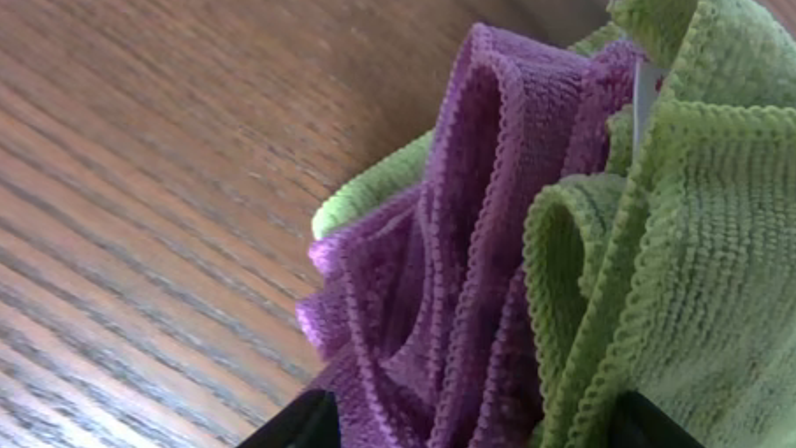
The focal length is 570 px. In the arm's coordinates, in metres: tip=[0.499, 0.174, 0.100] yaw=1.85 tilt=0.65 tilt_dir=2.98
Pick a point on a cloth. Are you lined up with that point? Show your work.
Cloth: at (415, 322)
Going straight down, the gripper lands at: (417, 387)
Gap right in the image: about 0.000 m
Gap up in the image: about 0.014 m
Image right, in the arm's axes = (cos(yaw), sin(yaw)) = (cos(1.85), sin(1.85)) = (-0.276, 0.961)
Image up, in the arm's axes = (-sin(yaw), cos(yaw)) = (-0.961, -0.276)
Move = gap right * image right + gap up * image up = 0.000 * (-0.276, 0.961) + 0.014 * (-0.961, -0.276) = (-0.013, -0.004) m
New position = tip + move = (0.499, 0.174) + (-0.013, -0.004) = (0.486, 0.170) m
Length of the move = sqrt((-0.013)^2 + (-0.004)^2) = 0.014 m
Lined up (within 0.02 m)? 0.014 < 0.02, so yes
